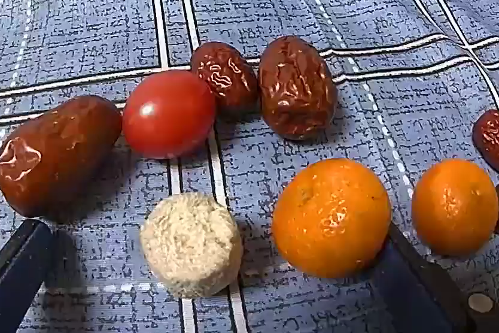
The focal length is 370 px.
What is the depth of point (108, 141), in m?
0.12
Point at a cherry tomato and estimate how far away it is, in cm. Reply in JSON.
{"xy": [168, 114], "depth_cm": 11.4}
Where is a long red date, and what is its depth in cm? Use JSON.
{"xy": [56, 154], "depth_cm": 10.3}
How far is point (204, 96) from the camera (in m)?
0.12
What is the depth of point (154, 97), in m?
0.12
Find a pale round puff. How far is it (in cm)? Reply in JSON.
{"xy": [191, 244], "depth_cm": 8.3}
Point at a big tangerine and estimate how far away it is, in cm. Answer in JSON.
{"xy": [331, 217], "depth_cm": 8.9}
